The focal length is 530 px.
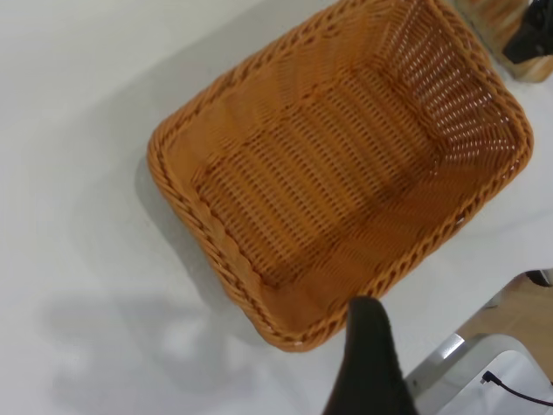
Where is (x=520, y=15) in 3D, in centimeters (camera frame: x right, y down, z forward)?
(24.2, -19.1, 53.7)

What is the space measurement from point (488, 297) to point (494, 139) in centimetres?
16.3

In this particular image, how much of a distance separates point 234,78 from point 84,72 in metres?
0.149

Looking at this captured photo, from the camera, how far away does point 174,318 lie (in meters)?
0.456

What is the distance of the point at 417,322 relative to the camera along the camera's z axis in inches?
20.20

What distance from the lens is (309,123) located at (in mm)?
504

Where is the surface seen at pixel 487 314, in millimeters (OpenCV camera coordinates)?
(593, 300, 1504)

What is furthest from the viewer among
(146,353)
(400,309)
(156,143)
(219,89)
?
(400,309)

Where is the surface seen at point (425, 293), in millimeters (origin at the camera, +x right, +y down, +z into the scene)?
(145, 84, 520)

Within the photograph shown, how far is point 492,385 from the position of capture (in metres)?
0.858

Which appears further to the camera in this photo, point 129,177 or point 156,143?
point 129,177

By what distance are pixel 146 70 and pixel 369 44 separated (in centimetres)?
20.7

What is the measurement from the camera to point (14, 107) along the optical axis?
0.452 m

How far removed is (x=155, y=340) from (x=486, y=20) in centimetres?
45.4

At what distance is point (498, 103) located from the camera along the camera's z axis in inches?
18.24

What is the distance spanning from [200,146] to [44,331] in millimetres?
192

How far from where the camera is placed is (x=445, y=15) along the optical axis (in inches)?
18.21

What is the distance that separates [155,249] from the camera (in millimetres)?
461

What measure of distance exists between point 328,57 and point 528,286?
1.329 metres

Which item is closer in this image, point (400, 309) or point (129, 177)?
point (129, 177)

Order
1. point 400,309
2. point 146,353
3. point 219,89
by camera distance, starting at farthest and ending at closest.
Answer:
1. point 400,309
2. point 146,353
3. point 219,89

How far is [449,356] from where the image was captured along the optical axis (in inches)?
36.21
